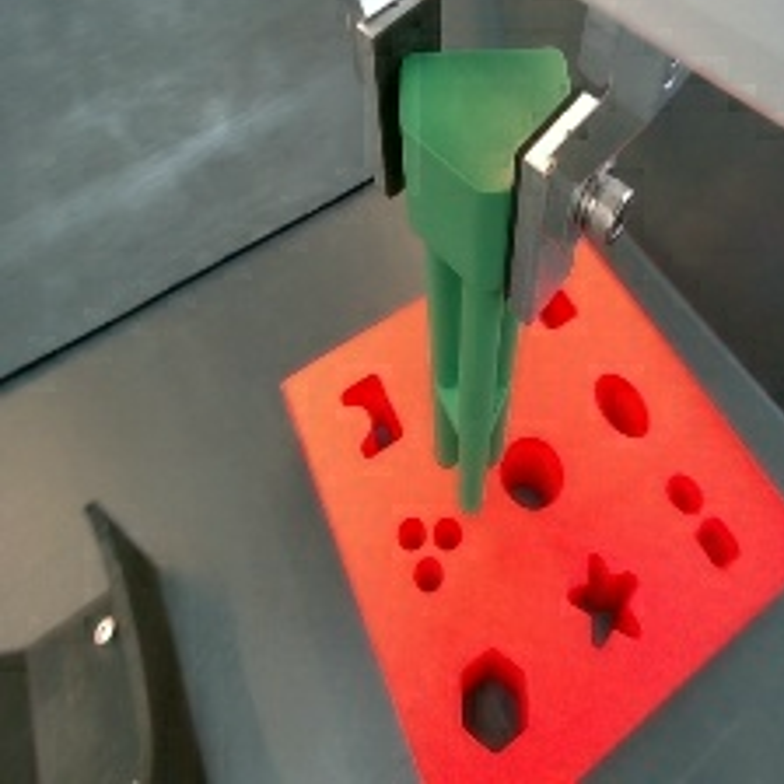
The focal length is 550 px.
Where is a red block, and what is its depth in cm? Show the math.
Location: (628, 533)
Endpoints: (368, 626), (694, 385)
Size in pixels = sqrt((694 - 368)**2 + (626 - 385)**2) = 405 px
Actual size ~ 22.4 cm
Distance = focal length * actual size / size in pixels = 550 * 22.4 / 405 = 30.4 cm
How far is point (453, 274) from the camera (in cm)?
15.4
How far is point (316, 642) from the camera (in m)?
0.325
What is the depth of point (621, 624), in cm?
29.1
